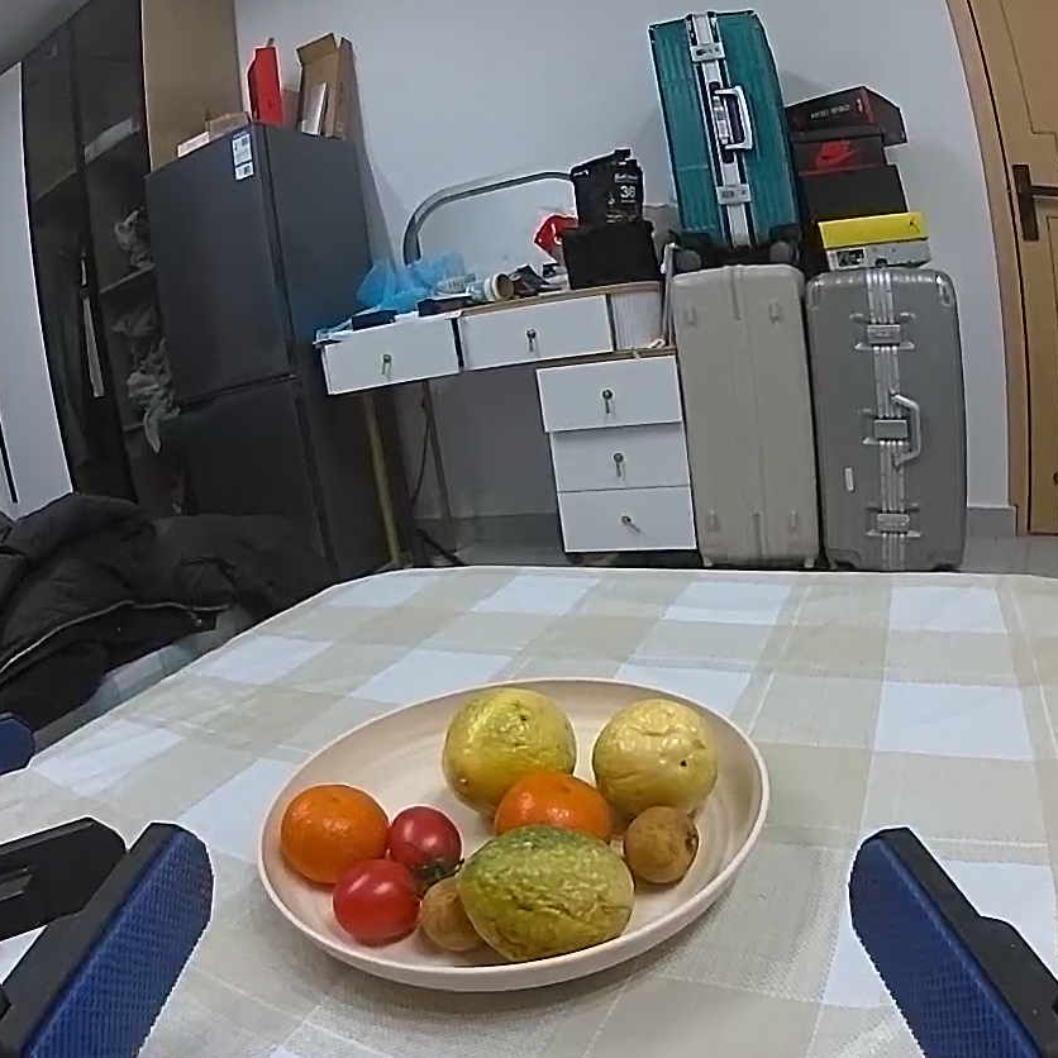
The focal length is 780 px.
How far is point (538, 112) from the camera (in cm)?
223.1
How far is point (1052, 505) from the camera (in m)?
2.124
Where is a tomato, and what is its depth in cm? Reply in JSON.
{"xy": [379, 904], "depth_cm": 26.9}
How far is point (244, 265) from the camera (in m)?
2.214
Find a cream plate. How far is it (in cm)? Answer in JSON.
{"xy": [392, 754], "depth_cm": 39.5}
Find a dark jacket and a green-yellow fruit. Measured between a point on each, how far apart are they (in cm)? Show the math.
Dark jacket: at (84, 584), depth ≈ 84.9 cm
Green-yellow fruit: at (505, 738), depth ≈ 32.1 cm
Gap in the image plane ≈ 55.3 cm
Depth gap = 84.9 - 32.1 = 52.8 cm
Distance = √(gap in the image plane² + depth gap²) = √(55.3² + 52.8²) = 76.5 cm
